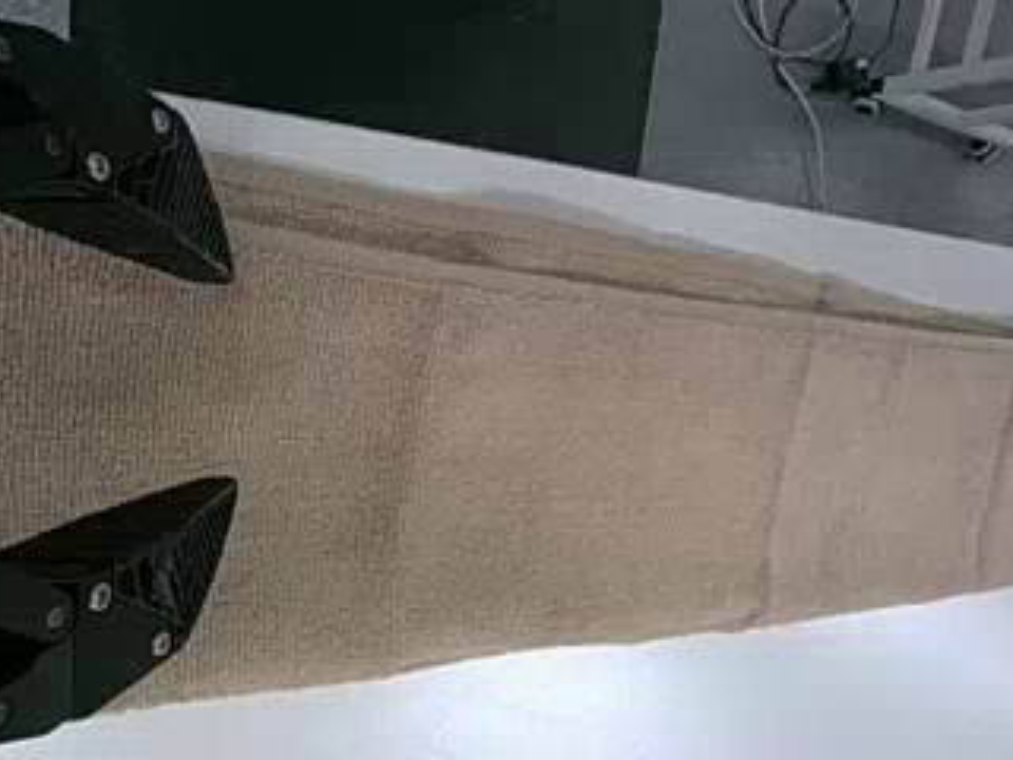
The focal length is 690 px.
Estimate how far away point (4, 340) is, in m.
0.190
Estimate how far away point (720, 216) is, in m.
0.296
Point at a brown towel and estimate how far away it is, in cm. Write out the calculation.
Pixel: (574, 435)
Edge pixels: (497, 214), (551, 644)
Size in the image = sqrt((551 - 497)**2 + (644 - 214)**2) = 433 px
Actual size ~ 18.1 cm
Distance = focal length * actual size / size in the image = 690 * 18.1 / 433 = 28.8 cm
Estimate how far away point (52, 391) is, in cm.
19.8
